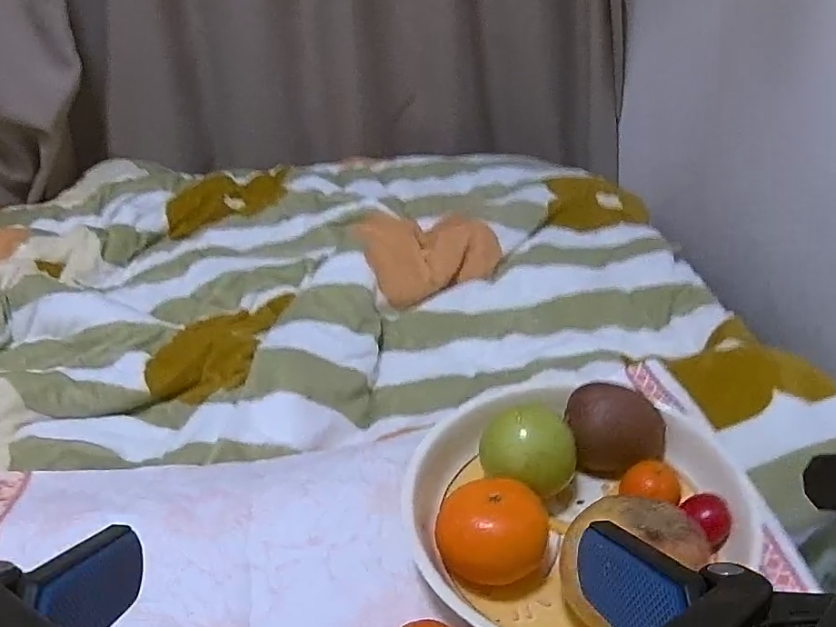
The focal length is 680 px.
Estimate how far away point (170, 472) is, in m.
0.447
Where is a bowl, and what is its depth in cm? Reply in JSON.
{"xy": [546, 618], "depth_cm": 31.9}
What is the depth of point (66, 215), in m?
1.149
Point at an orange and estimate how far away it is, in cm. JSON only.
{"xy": [491, 532], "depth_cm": 31.8}
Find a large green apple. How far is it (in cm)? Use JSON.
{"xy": [526, 446], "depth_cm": 35.8}
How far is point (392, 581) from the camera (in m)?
0.351
